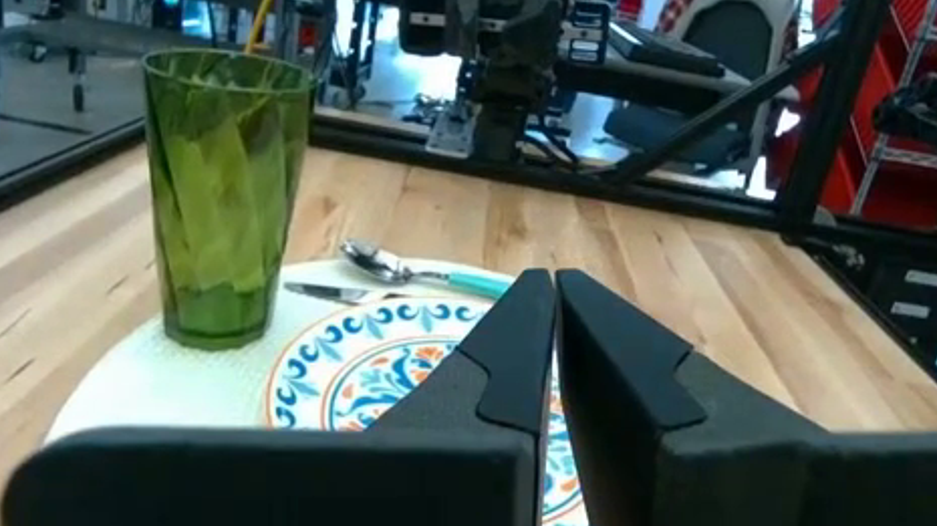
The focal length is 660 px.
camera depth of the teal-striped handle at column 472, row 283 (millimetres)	488
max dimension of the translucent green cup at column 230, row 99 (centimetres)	17.0
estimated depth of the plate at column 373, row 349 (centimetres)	38.6
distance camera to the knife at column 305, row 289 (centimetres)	45.2
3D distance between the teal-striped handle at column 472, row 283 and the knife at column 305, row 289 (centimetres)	12.0
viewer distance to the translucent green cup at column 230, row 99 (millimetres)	324
